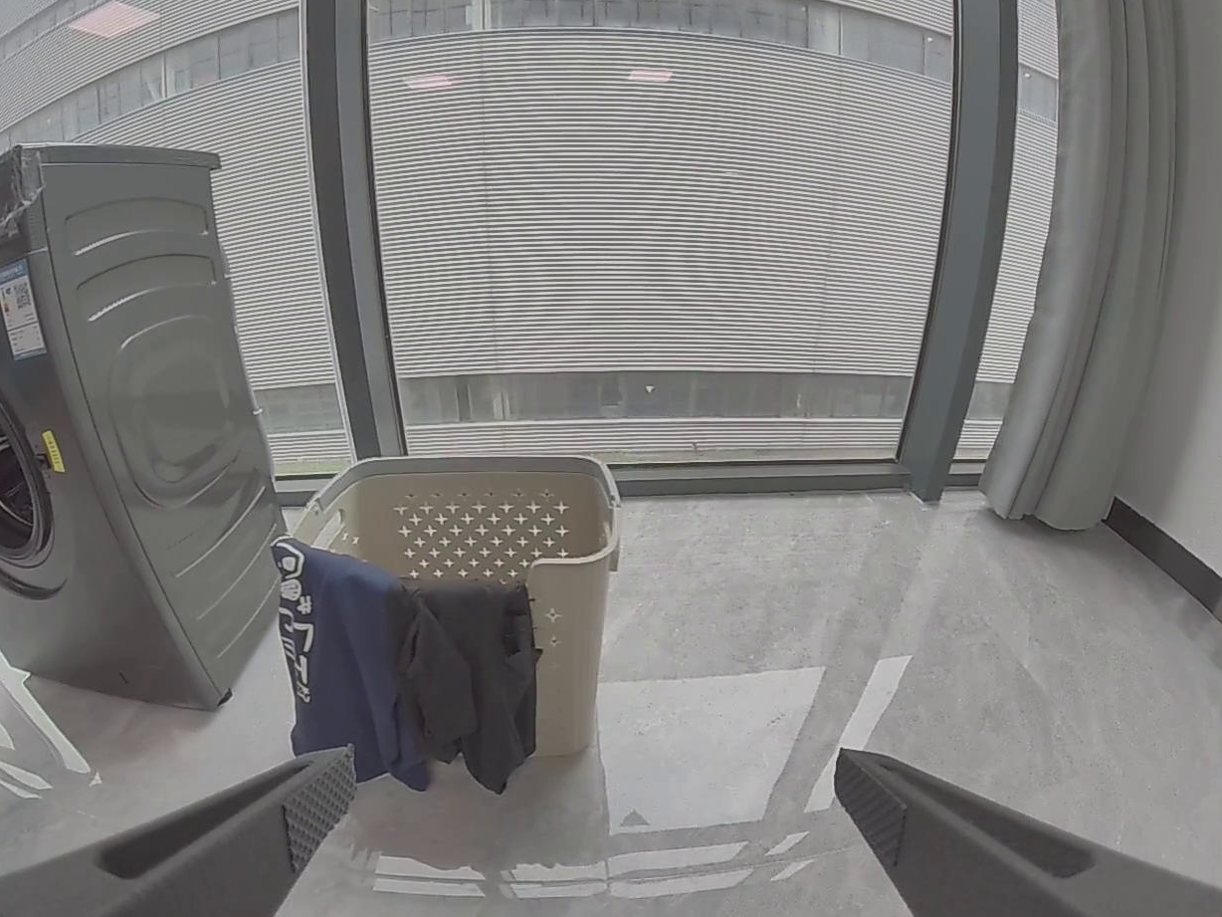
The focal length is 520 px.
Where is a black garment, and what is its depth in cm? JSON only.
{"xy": [464, 663], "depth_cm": 50.5}
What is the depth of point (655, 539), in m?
1.170
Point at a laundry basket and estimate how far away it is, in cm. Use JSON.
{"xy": [510, 520], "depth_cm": 75.5}
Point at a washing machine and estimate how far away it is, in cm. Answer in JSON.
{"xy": [145, 424], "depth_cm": 56.9}
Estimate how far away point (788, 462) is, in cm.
141.6
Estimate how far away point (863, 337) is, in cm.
125.3
